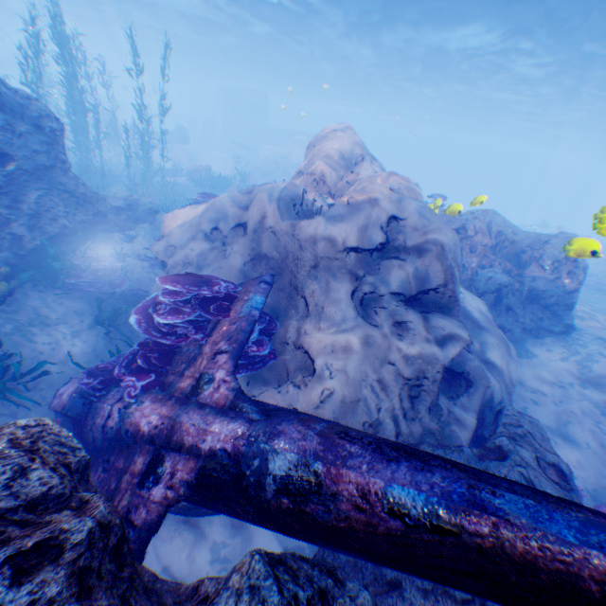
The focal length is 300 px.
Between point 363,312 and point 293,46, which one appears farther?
point 293,46

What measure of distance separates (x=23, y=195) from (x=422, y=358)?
9.45m

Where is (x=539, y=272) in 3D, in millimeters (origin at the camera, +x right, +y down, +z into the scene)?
(7504, -978, 9625)

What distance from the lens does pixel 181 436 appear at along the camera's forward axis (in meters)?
3.19

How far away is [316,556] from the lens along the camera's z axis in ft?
9.79

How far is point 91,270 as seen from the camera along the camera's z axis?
8.01 meters

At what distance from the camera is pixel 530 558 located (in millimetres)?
1539

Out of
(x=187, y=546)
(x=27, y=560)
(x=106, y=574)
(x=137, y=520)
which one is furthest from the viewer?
(x=187, y=546)

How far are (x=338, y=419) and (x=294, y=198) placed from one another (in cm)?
480

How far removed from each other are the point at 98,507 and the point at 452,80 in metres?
37.9

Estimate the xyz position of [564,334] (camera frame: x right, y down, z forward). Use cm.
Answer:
(831, 101, 962)

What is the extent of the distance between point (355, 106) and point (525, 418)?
6030cm

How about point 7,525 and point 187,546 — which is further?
point 187,546

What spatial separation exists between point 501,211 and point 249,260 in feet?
284

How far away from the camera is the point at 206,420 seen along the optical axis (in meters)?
3.12

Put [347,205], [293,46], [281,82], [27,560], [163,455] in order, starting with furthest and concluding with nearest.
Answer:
[281,82], [293,46], [347,205], [163,455], [27,560]

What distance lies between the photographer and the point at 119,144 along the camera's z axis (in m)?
21.0

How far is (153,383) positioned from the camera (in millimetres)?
4410

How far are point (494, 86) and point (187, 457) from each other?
37.5m

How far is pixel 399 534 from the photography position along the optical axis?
74.8 inches

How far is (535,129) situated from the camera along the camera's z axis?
41.4 m

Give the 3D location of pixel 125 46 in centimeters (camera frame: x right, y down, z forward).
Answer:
(-2542, -3667, 4338)

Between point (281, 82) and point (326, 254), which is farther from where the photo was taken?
point (281, 82)
